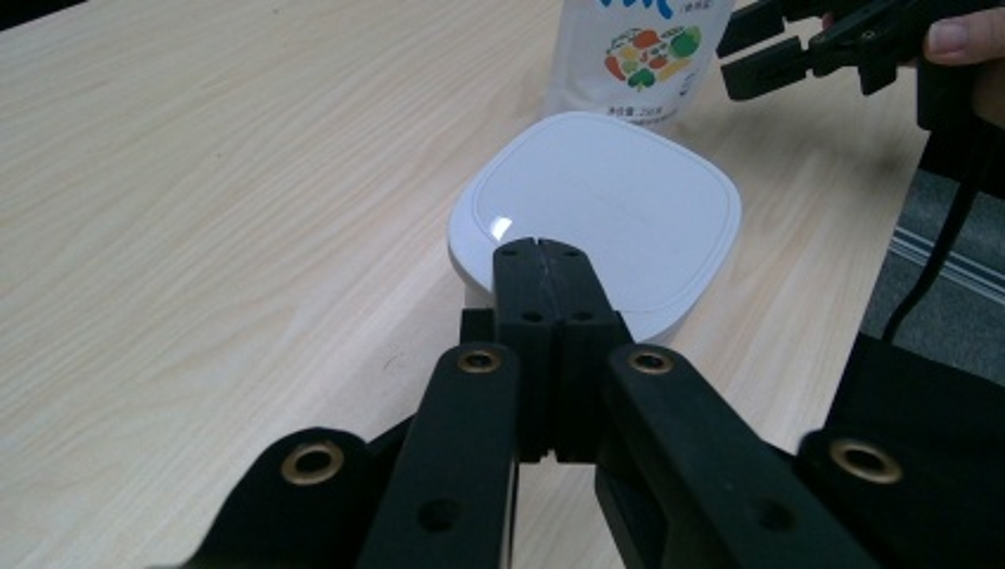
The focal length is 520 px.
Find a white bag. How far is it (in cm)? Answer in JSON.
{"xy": [636, 43], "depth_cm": 28.6}
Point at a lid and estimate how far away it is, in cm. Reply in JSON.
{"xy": [591, 183], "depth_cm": 16.5}
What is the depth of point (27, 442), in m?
0.213
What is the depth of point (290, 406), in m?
0.229
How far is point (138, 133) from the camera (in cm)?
32.7
